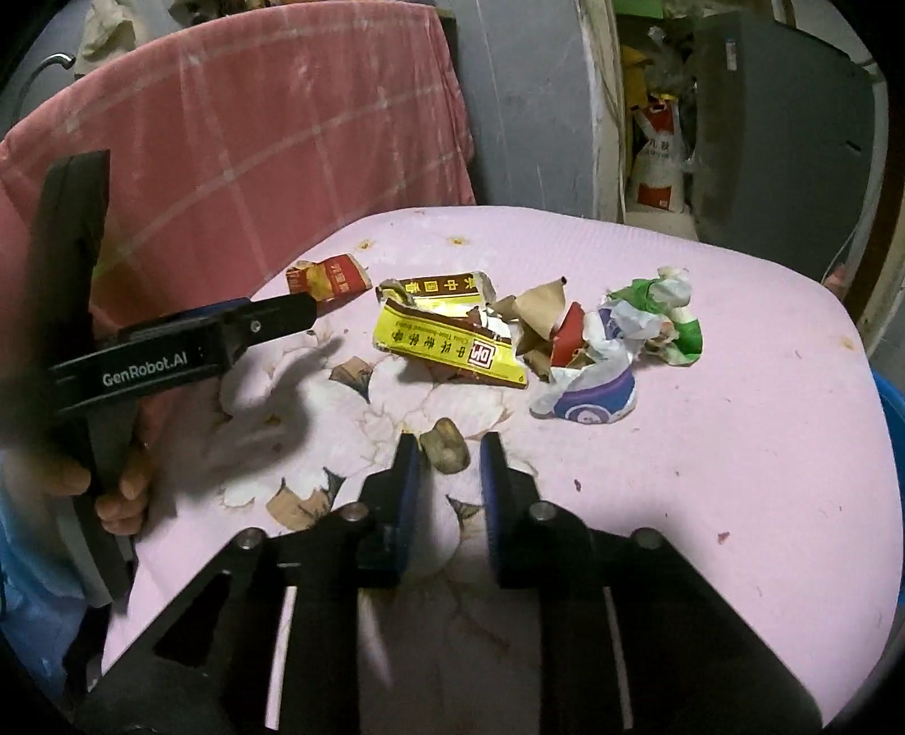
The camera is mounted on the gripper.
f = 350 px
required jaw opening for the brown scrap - 15 millimetres.
